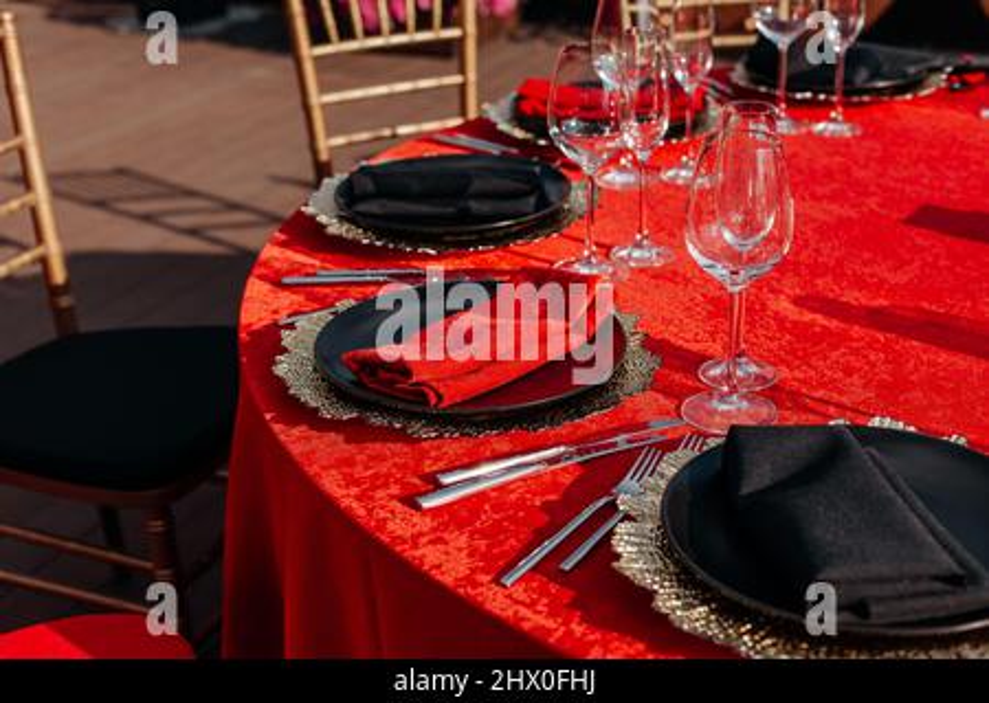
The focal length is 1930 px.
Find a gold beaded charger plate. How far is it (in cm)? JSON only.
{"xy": [438, 244], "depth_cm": 205.4}
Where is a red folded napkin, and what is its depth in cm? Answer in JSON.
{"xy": [484, 343], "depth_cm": 172.2}
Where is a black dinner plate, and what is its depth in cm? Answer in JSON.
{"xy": [469, 409], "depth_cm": 167.9}
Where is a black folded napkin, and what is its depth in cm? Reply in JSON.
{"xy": [449, 190], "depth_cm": 207.2}
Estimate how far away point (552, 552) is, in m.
1.533
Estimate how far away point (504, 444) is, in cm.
167.3
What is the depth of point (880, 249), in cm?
203.7
